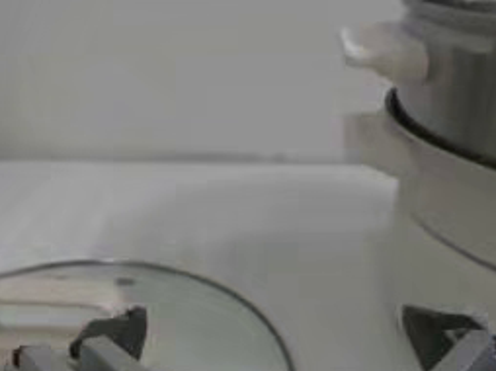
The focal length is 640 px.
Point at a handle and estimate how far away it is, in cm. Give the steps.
Location: (383, 51)
Opposite edges: (344, 52), (426, 52)
Apparent span = 426 - 344 = 82 px
Real span ~ 4.6 cm
Depth = focal length * real span / apparent span = 640 * 4.6 / 82 = 35.9 cm
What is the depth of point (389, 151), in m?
0.390
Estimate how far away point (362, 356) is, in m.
0.417
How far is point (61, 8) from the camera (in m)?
0.677
